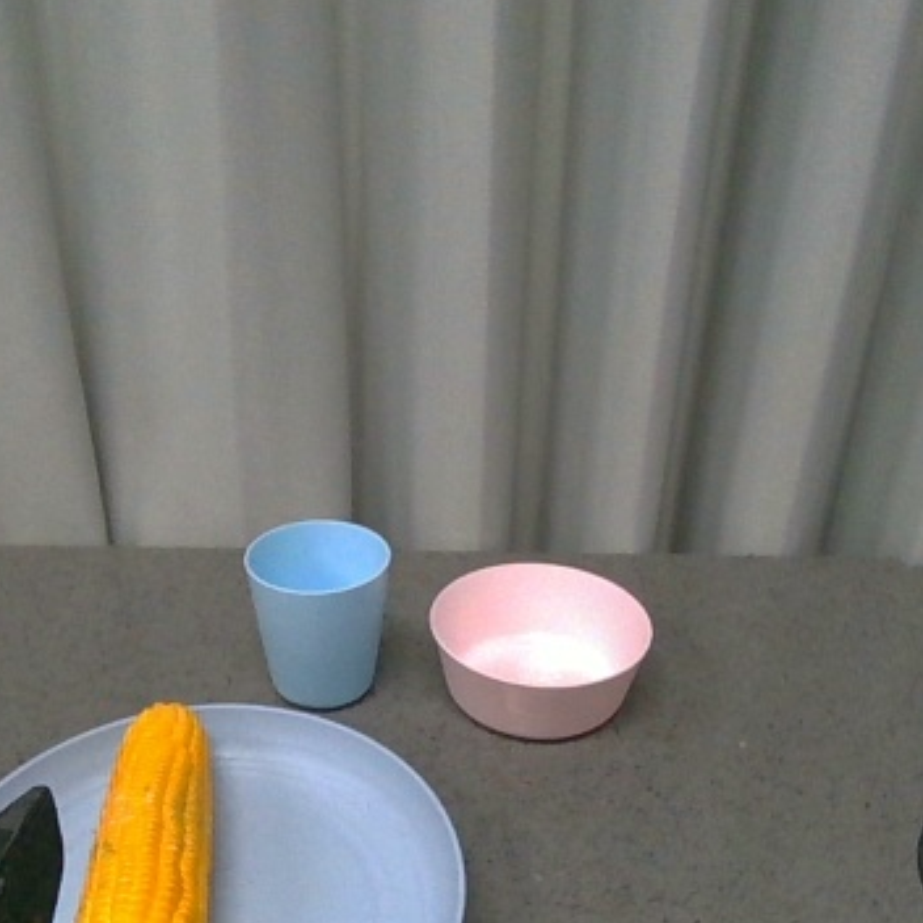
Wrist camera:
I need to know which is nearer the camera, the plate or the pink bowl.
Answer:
the plate
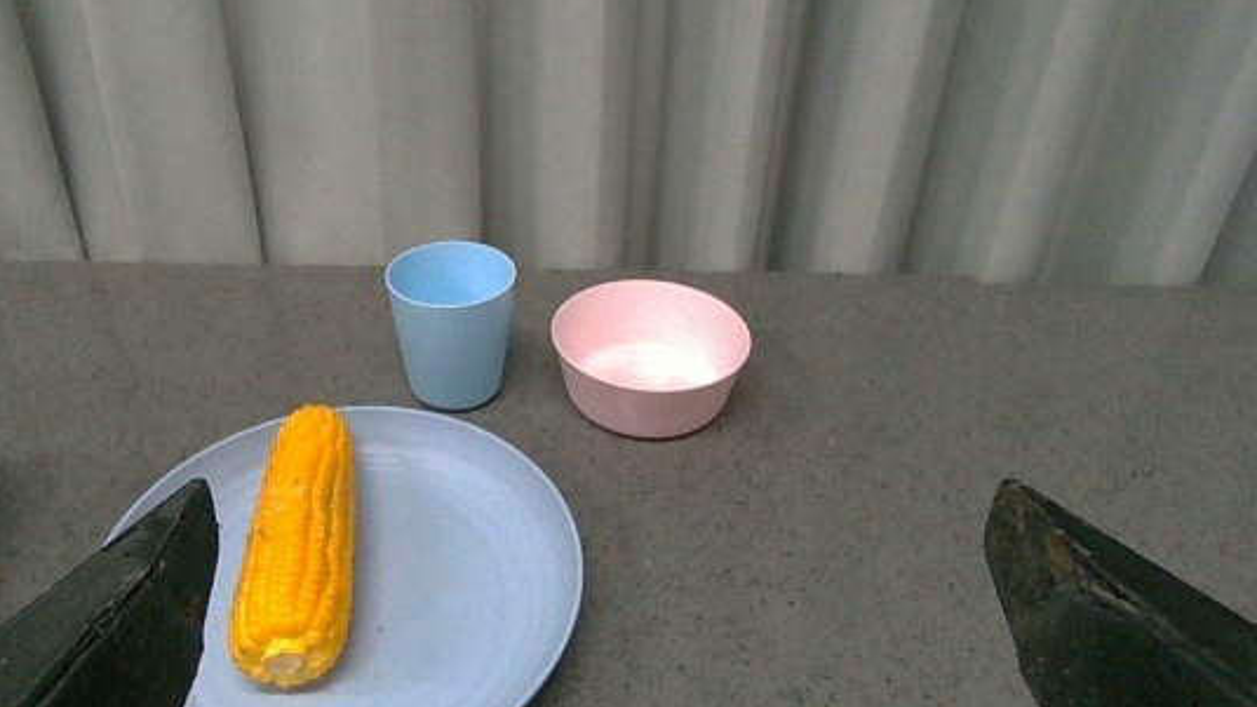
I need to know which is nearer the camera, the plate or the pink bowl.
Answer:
the plate
